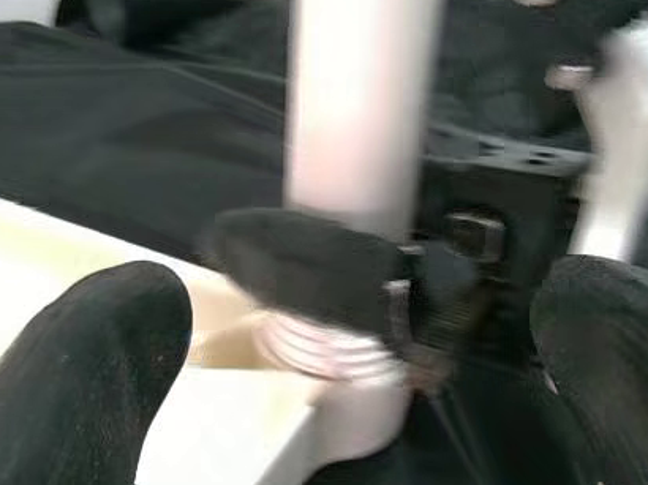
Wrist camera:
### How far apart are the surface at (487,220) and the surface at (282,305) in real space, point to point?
5.5 cm.

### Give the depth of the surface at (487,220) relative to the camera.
16.0 cm.

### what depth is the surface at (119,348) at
7.5 cm.

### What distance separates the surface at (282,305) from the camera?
16.4 cm.

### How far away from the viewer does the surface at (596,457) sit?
8.7 cm.

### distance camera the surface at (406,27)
15.1 cm.

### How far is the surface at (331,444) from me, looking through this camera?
20.3 cm.

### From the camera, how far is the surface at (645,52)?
13.1 cm.

